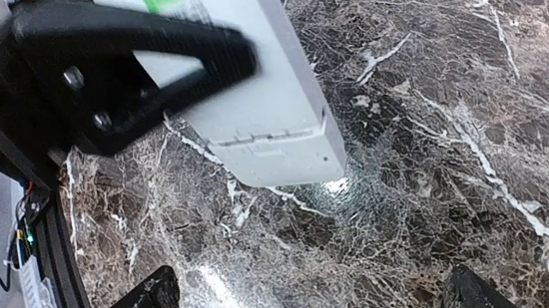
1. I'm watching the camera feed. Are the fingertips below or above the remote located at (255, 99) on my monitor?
Below
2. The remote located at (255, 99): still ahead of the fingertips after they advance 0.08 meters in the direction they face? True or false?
False
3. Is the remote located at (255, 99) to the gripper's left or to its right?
Left
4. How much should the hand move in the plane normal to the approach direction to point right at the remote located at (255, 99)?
Left by 0.020 meters, up by 0.040 meters
